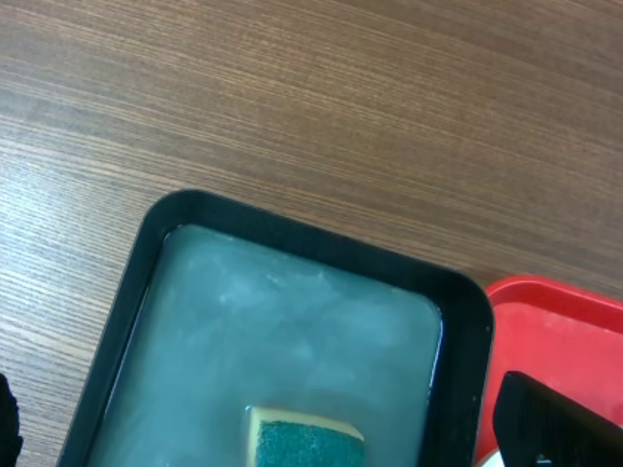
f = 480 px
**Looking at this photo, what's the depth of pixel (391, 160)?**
Roughly 12.4 inches from the viewpoint.

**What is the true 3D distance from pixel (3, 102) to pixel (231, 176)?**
I'd say 5.6 inches.

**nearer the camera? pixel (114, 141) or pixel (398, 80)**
The nearer one is pixel (114, 141).

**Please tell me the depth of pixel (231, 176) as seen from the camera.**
I'd say 11.3 inches.

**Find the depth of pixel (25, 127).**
Roughly 10.4 inches.

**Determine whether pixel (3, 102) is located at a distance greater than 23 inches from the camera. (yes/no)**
No.

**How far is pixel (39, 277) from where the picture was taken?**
Maybe 9.8 inches.

